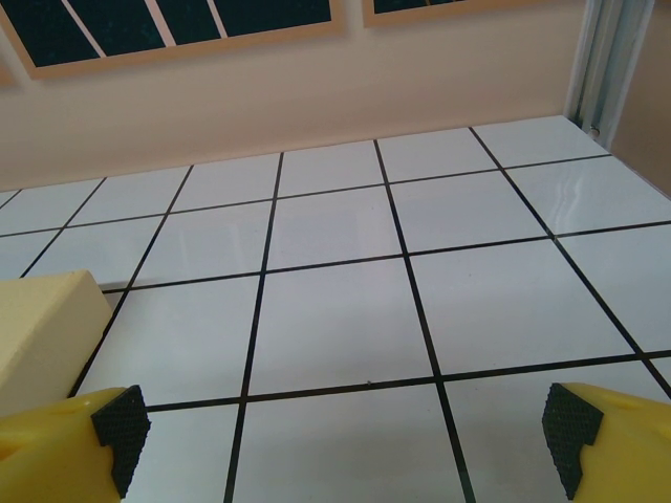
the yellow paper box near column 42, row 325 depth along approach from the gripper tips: 4 in
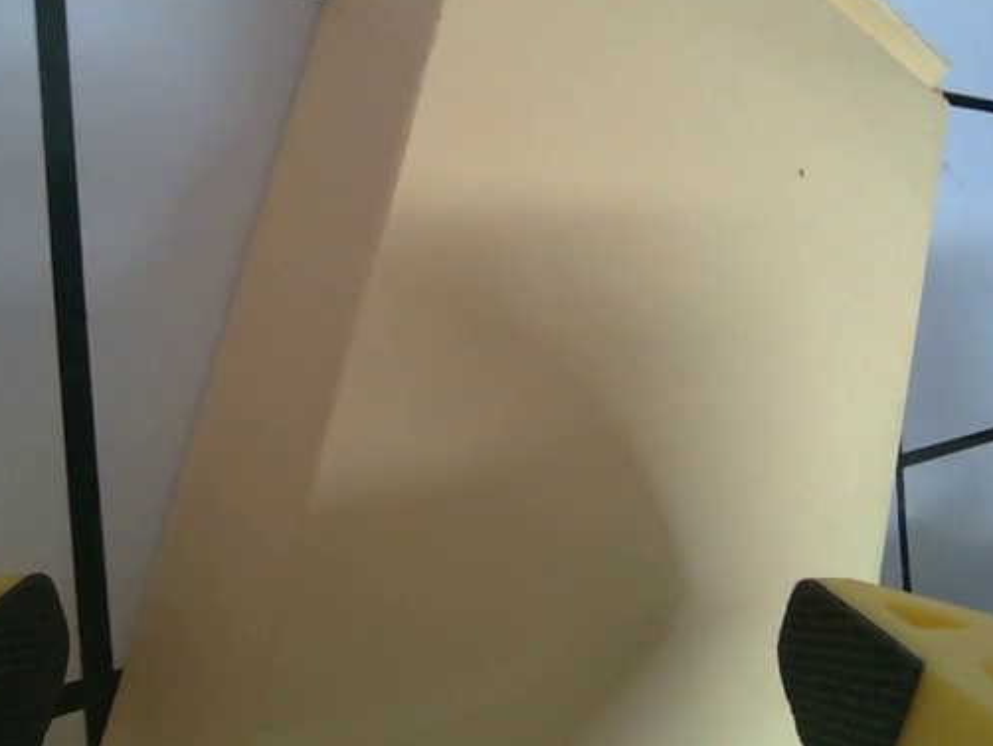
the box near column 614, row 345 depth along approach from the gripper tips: 1 in
